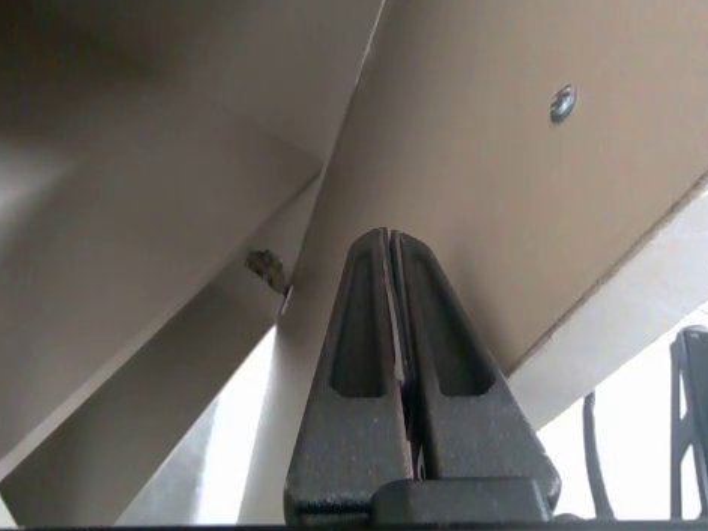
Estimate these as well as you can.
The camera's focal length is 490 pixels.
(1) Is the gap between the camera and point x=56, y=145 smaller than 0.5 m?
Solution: yes
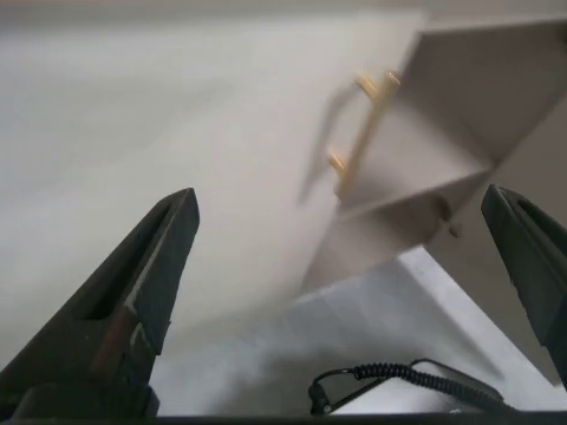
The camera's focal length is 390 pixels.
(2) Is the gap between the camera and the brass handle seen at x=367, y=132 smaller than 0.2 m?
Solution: no
